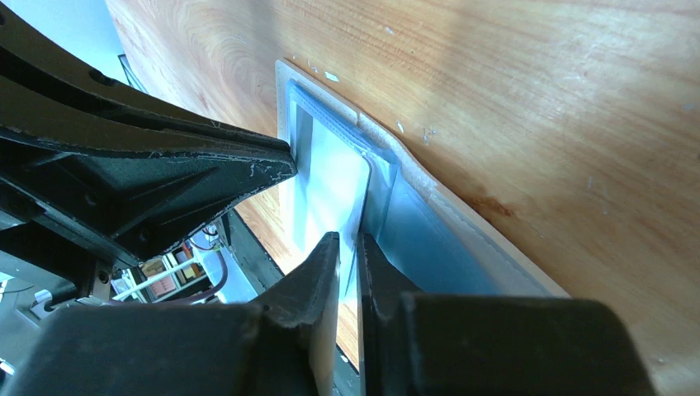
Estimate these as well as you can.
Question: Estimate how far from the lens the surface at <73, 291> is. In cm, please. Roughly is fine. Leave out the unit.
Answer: 14

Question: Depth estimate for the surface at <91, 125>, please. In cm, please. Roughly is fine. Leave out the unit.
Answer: 12

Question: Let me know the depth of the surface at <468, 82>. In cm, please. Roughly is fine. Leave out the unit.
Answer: 9

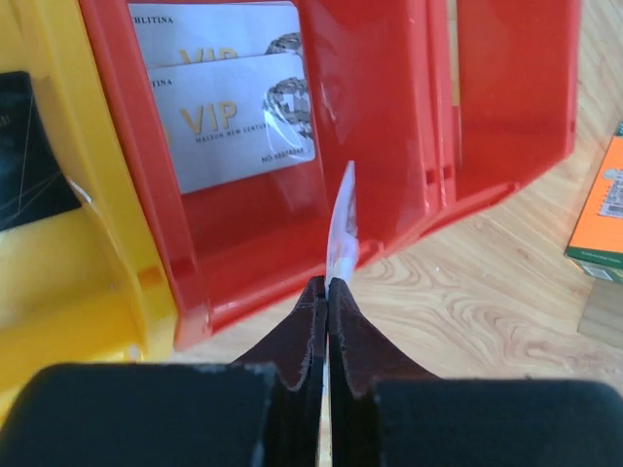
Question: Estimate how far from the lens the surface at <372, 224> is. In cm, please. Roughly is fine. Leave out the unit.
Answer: 22

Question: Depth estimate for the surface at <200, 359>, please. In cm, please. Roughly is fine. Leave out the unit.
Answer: 23

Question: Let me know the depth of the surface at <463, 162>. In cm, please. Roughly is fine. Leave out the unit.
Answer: 30

